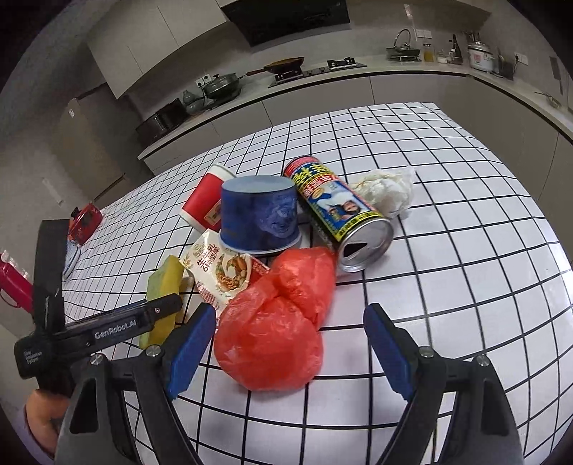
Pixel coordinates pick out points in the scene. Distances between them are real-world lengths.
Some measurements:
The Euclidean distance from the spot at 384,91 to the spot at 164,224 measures 158.2 centimetres.
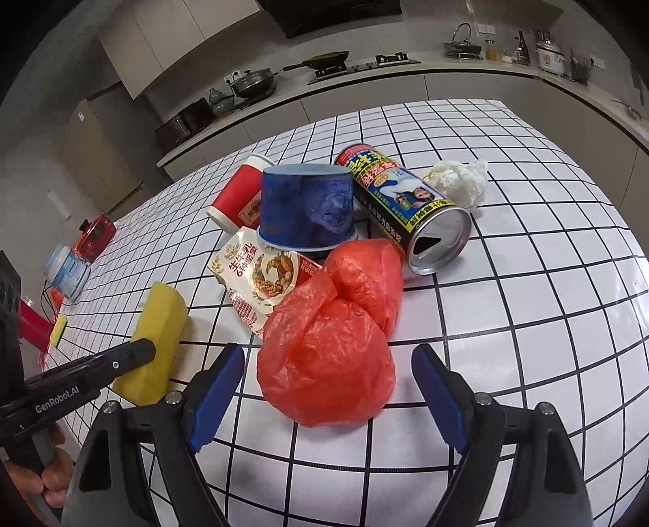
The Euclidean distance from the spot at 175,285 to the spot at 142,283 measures 10.7 centimetres.
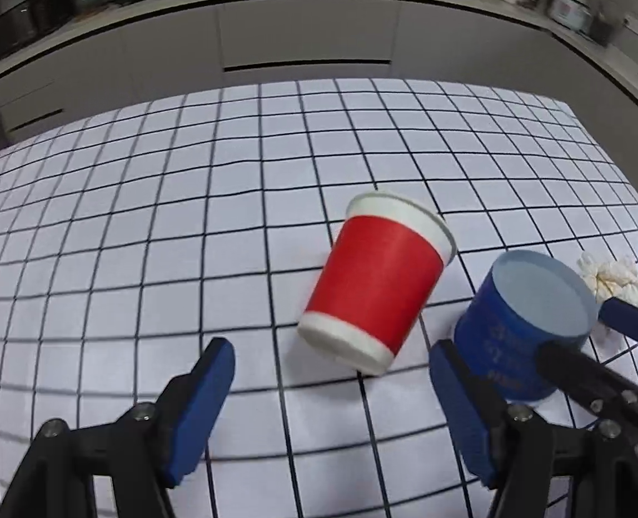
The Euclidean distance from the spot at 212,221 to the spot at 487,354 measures 20.6 centimetres.
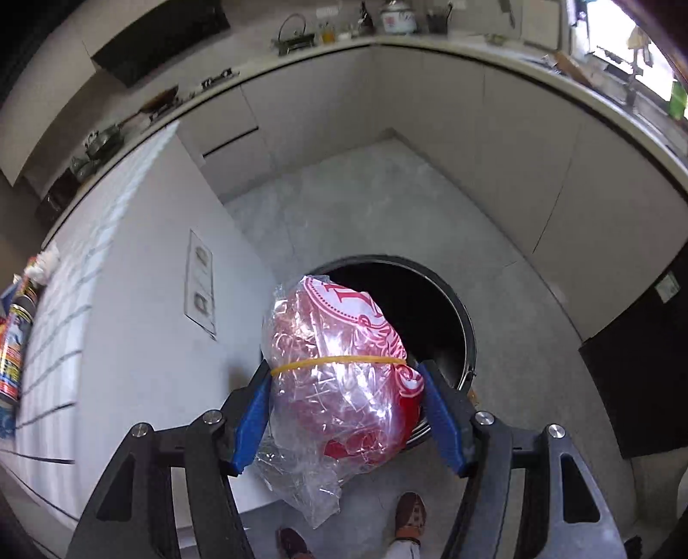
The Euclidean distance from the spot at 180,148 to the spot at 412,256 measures 99.2 centimetres.
